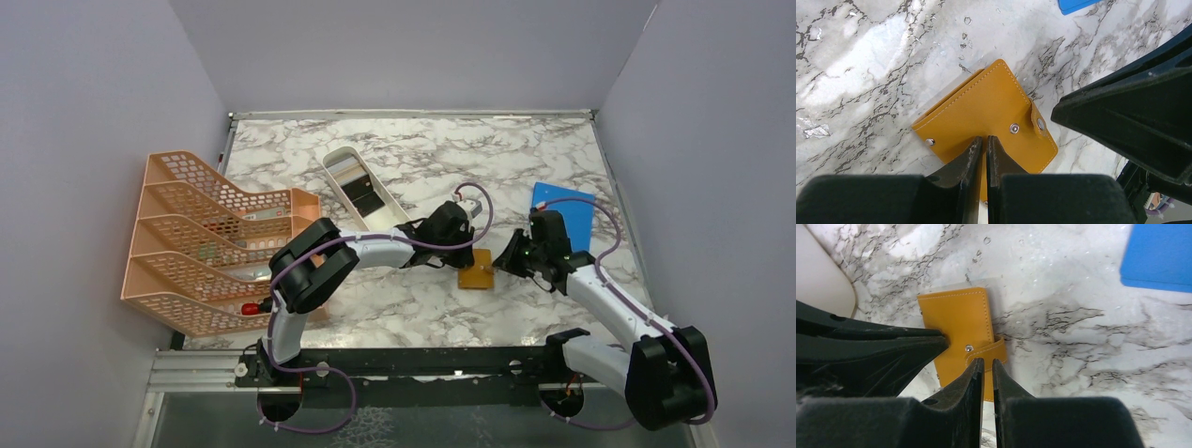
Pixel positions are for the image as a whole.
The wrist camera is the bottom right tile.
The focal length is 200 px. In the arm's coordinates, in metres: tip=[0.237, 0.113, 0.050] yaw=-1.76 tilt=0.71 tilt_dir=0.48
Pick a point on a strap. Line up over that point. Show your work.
Strap: at (994, 350)
Spot straight below the gripper: (1004, 349)
Offset right in the picture: about -0.005 m
Offset up in the picture: about 0.001 m
Picture right, in the arm's axes = (cos(yaw), sin(yaw)) = (cos(-1.76), sin(-1.76)) = (-0.188, -0.982)
Picture up, in the arm's axes = (-sin(yaw), cos(yaw)) = (0.982, -0.188)
Move = offset right * picture right + offset up * picture up = -0.005 * (-0.188, -0.982) + 0.001 * (0.982, -0.188) = (0.002, 0.005) m
Target = tip + move = (0.237, 0.113) + (0.002, 0.005) = (0.239, 0.118) m
Distance to move = sqrt(0.002^2 + 0.005^2) = 0.005 m
Lined up already (within 0.02 m)? 0.005 < 0.02, so yes
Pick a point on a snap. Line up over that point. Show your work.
Snap: at (969, 348)
Spot straight below the gripper: (1004, 349)
Offset right in the picture: about -0.032 m
Offset up in the picture: about -0.002 m
Picture right, in the arm's axes = (cos(yaw), sin(yaw)) = (cos(-1.76), sin(-1.76)) = (-0.188, -0.982)
Picture up, in the arm's axes = (-sin(yaw), cos(yaw)) = (0.982, -0.188)
Move = offset right * picture right + offset up * picture up = -0.032 * (-0.188, -0.982) + (-0.002) * (0.982, -0.188) = (0.004, 0.032) m
Target = tip + move = (0.237, 0.113) + (0.004, 0.032) = (0.241, 0.145) m
Distance to move = sqrt(0.004^2 + 0.032^2) = 0.032 m
Lined up already (within 0.02 m)? 0.032 >= 0.02, so no
